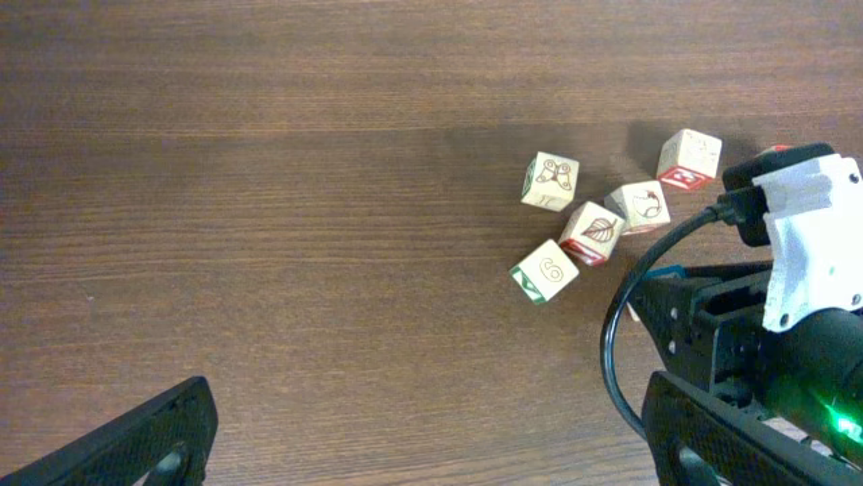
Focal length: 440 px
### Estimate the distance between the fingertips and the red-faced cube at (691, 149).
about 0.308 m

